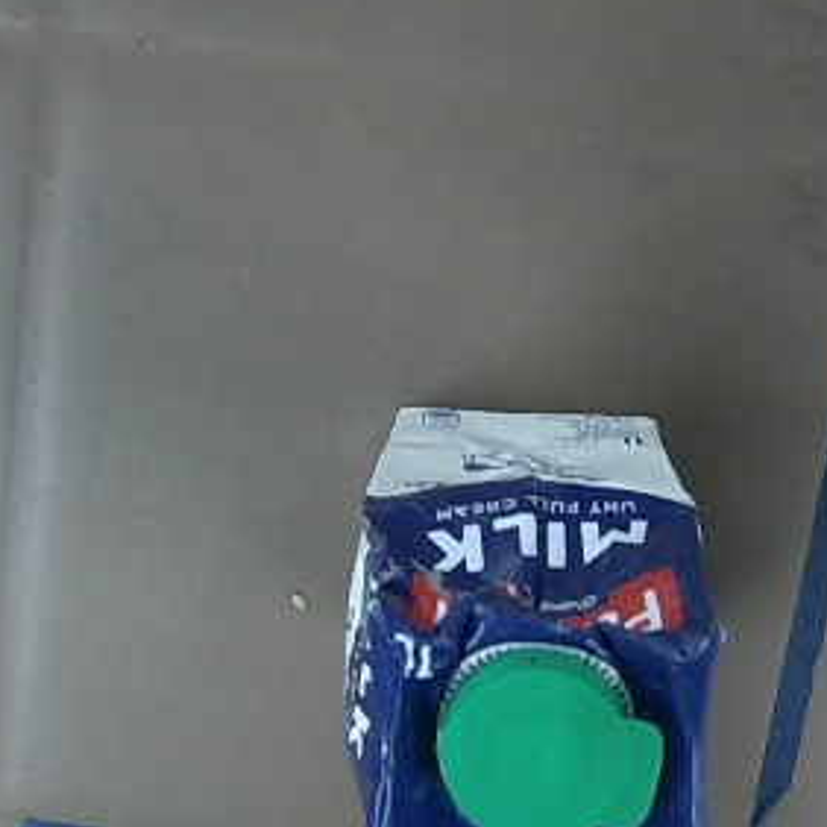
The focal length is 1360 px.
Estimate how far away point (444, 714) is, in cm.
21.7
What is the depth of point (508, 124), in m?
0.372
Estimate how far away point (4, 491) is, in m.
0.401
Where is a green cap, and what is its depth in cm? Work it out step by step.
Pixel: (544, 752)
Edge pixels: (438, 744), (661, 744)
Span in the image = 661 − 438 = 223 px
True span ≈ 3.5 cm
Depth = focal length × true span ÷ span in the image = 1360 × 3.5 ÷ 223 = 21.3 cm
